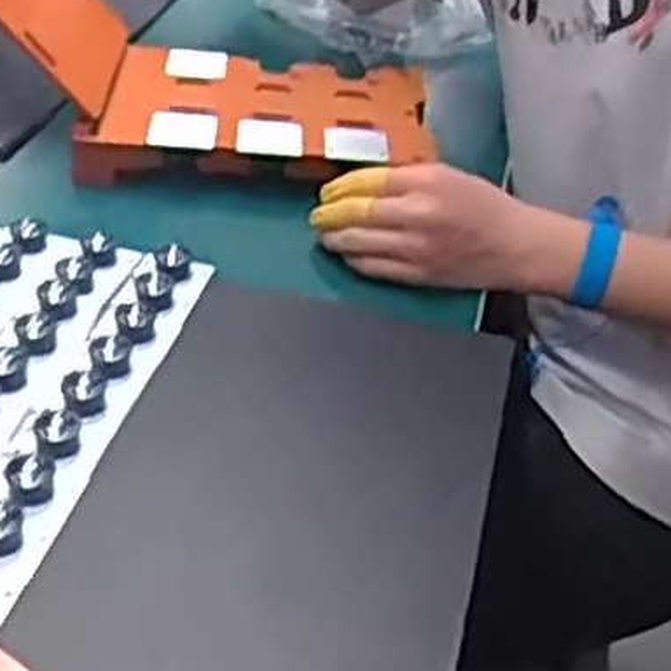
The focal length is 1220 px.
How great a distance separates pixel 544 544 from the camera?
3.686 ft

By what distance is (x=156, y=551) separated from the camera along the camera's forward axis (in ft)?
1.796

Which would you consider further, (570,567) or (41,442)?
(570,567)

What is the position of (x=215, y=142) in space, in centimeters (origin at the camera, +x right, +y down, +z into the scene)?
(-8.1, -13.0, 81.4)

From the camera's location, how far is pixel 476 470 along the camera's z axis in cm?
57.3

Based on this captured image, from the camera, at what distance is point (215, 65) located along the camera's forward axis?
918mm

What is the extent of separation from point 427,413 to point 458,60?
0.545m

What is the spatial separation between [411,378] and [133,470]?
153 mm

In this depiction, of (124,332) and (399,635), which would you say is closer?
(399,635)

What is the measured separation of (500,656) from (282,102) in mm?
629

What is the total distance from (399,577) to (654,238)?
324 mm

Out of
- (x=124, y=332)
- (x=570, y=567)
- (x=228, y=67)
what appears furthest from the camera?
(x=570, y=567)

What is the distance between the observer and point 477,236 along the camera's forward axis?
725 millimetres

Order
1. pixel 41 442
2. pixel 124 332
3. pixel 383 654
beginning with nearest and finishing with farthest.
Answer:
pixel 383 654 < pixel 41 442 < pixel 124 332

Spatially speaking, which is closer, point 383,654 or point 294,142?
point 383,654

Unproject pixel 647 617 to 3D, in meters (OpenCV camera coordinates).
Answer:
(0.286, 0.258, 1.125)

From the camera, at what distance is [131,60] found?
0.911m

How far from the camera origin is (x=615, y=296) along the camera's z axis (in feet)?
2.690

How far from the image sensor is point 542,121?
0.836 meters

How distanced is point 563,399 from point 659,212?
0.198 meters

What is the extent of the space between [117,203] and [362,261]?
182 mm

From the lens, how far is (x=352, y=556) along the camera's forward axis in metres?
0.536

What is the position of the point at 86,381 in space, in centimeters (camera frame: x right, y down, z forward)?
(-12.6, 2.3, 62.1)
